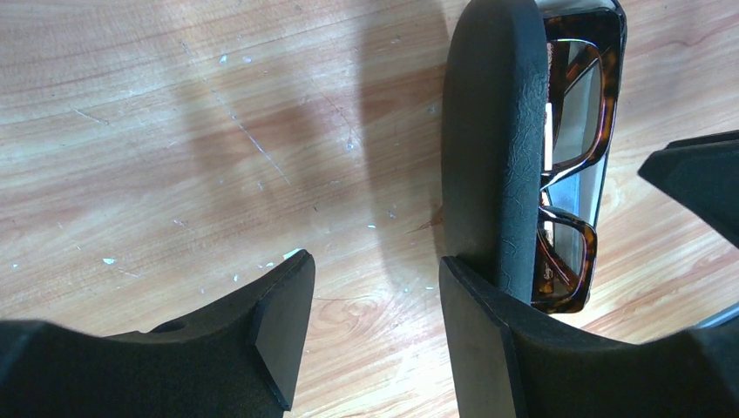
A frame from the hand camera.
**Question:** Estimate the distance from the camera to the surface at <430, 255>. I need it in centimeters. A rough figure will do.
**Answer:** 20 centimeters.

**Question:** From where the camera stands, is the surface at <185, 93> or the surface at <681, 250> closer?
**Answer:** The surface at <185, 93>.

**Question:** The surface at <388, 240> and the surface at <701, 112>: which one is nearer to the camera?
**Answer:** The surface at <388, 240>.

**Question:** Tell me the distance between the surface at <430, 255> and the surface at <185, 93>. I need it in centimeters. A rough figure will do.
**Answer:** 13 centimeters.

**Question:** Distance, the surface at <388, 240> to the surface at <681, 250> in centimeters? A rough figure will do.
**Answer:** 24 centimeters.

